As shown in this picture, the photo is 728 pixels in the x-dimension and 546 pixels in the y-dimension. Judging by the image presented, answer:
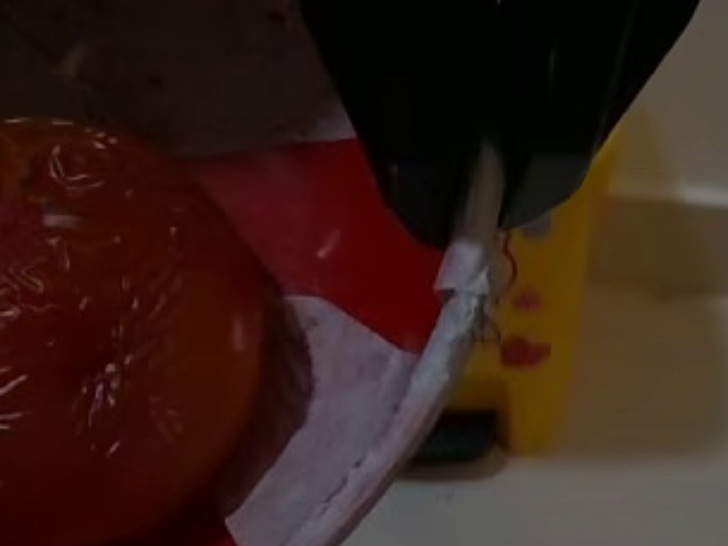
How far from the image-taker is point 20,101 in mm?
170

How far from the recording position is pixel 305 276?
151mm

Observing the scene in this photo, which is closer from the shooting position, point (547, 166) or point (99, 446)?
point (547, 166)

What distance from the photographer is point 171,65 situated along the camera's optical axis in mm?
165

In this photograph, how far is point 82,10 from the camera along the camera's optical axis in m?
0.17

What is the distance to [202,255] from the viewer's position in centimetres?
13.7

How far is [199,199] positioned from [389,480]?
0.07 metres

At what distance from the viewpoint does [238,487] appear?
5.43 inches

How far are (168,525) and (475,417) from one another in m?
0.47

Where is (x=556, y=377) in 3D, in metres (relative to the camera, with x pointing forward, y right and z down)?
(0.564, 0.115, 0.063)

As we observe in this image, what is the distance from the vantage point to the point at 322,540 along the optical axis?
0.09m

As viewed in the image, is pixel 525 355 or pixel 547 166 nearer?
pixel 547 166

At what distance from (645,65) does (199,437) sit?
0.266 feet

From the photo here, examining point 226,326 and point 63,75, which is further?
point 63,75

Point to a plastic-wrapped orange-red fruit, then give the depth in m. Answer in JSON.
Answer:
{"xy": [22, 346], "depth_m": 0.126}

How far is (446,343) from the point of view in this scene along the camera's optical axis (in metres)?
0.09

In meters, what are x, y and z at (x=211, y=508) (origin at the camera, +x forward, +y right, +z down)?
(0.137, -0.022, 0.035)

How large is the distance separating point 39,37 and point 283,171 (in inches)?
1.95
